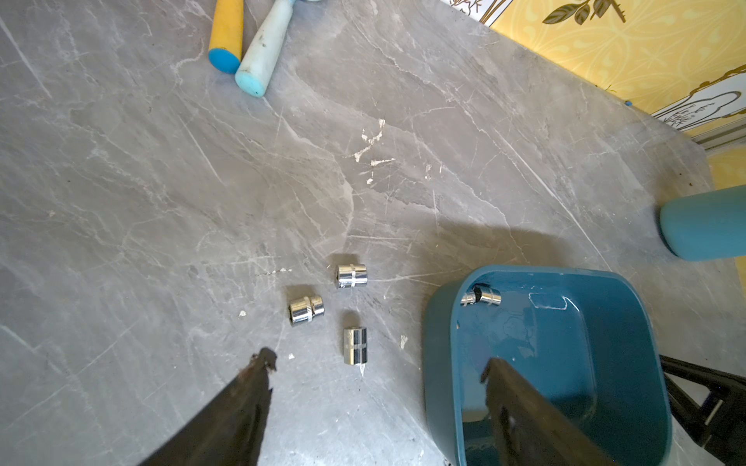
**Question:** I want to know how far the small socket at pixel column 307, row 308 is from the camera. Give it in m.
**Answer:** 0.201 meters

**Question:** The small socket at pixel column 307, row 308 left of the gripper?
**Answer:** yep

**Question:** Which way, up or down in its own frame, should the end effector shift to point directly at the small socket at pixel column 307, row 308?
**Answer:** down

